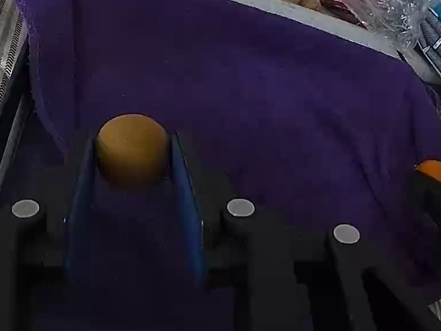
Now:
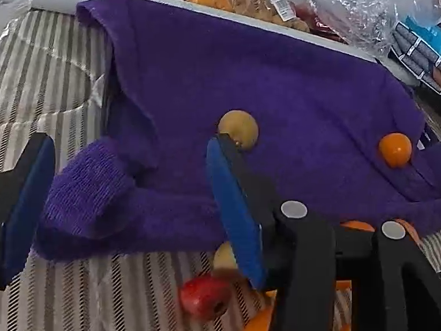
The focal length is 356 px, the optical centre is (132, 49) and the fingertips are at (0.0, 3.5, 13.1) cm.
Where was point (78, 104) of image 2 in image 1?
out of view
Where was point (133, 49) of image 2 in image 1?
[70, 38]
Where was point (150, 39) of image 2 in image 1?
[101, 21]
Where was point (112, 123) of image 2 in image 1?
[21, 163]
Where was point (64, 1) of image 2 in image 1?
out of view
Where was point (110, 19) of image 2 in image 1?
[36, 0]
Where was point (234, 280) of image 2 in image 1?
out of view
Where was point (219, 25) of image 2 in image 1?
[202, 0]
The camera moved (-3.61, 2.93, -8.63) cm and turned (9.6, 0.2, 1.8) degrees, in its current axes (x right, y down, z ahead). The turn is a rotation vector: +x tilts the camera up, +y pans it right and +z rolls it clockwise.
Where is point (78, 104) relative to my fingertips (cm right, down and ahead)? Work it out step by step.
Same point in image 1: out of view, so can't triangulate
Depth by eye ≈ 24.0 cm
Right of the camera = (x - centre x) × depth / focal length = (78 - 132) × 24.0 / 356 = -3.6 cm
Down from the camera = (y - centre y) × depth / focal length = (104 - 49) × 24.0 / 356 = 3.7 cm
Offset = (right, down, depth) - fingertips = (-3.6, 3.7, 24.0) - (0.0, 3.5, 13.1) = (-3.6, 0.2, 10.9) cm
Between the fingers? no
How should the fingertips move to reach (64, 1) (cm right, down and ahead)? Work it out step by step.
Same point in image 1: out of view, so can't triangulate
Depth by eye ≈ 32.3 cm
Right of the camera = (x - centre x) × depth / focal length = (64 - 132) × 32.3 / 356 = -6.2 cm
Down from the camera = (y - centre y) × depth / focal length = (1 - 49) × 32.3 / 356 = -4.4 cm
Offset = (right, down, depth) - fingertips = (-6.2, -4.4, 32.3) - (0.0, 3.5, 13.1) = (-6.2, -7.9, 19.2) cm
Between the fingers? no
